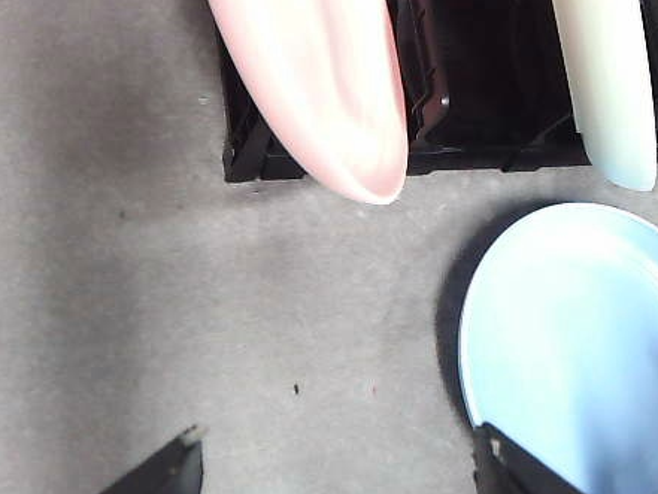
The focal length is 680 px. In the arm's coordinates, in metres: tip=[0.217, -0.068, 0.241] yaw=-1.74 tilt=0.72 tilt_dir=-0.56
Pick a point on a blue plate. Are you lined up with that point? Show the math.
Blue plate: at (608, 352)
Going straight down, the gripper lands at: (202, 476)
Error right in the image ≈ 0.242 m
Error up in the image ≈ 0.072 m
Image right, in the arm's axes = (cos(yaw), sin(yaw)) = (cos(-1.74), sin(-1.74)) = (-0.168, -0.986)
Image up, in the arm's axes = (-sin(yaw), cos(yaw)) = (0.986, -0.168)
Move = error right × image right + error up × image up = 0.242 × (-0.168, -0.986) + 0.072 × (0.986, -0.168) = (0.030, -0.251) m
New position = tip + move = (0.217, -0.068) + (0.030, -0.251) = (0.247, -0.319) m
Distance to move = √(0.030² + (-0.251)²) = 0.253 m
Lined up (within 0.02 m)? 0.253 ≥ 0.02, so no
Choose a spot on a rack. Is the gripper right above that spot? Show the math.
Rack: at (479, 61)
Going straight down, the gripper lands at: (202, 476)
Error right in the image ≈ 0.153 m
Error up in the image ≈ 0.243 m
Image right, in the arm's axes = (cos(yaw), sin(yaw)) = (cos(-1.74), sin(-1.74)) = (-0.168, -0.986)
Image up, in the arm's axes = (-sin(yaw), cos(yaw)) = (0.986, -0.168)
Move = error right × image right + error up × image up = 0.153 × (-0.168, -0.986) + 0.243 × (0.986, -0.168) = (0.214, -0.192) m
New position = tip + move = (0.217, -0.068) + (0.214, -0.192) = (0.431, -0.260) m
Distance to move = √(0.214² + (-0.192)²) = 0.288 m
Lined up (within 0.02 m)? 0.288 ≥ 0.02, so no
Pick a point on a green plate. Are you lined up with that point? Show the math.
Green plate: at (597, 45)
Going straight down, the gripper lands at: (202, 476)
Error right in the image ≈ 0.143 m
Error up in the image ≈ 0.174 m
Image right, in the arm's axes = (cos(yaw), sin(yaw)) = (cos(-1.74), sin(-1.74)) = (-0.168, -0.986)
Image up, in the arm's axes = (-sin(yaw), cos(yaw)) = (0.986, -0.168)
Move = error right × image right + error up × image up = 0.143 × (-0.168, -0.986) + 0.174 × (0.986, -0.168) = (0.148, -0.170) m
New position = tip + move = (0.217, -0.068) + (0.148, -0.170) = (0.365, -0.238) m
Distance to move = √(0.148² + (-0.170)²) = 0.225 m
Lined up (within 0.02 m)? 0.225 ≥ 0.02, so no
